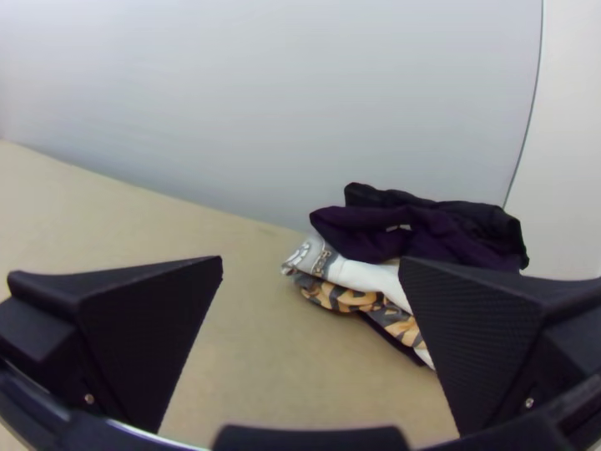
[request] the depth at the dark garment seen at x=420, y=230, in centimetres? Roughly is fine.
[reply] 29 cm
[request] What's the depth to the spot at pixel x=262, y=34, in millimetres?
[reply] 481 mm
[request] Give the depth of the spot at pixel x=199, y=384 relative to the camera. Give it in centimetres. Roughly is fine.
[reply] 20 cm
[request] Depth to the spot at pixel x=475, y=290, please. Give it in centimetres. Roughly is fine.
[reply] 6 cm
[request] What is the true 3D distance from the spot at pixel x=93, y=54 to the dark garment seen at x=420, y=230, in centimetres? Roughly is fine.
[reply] 76 cm
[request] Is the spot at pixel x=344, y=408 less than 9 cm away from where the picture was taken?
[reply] no
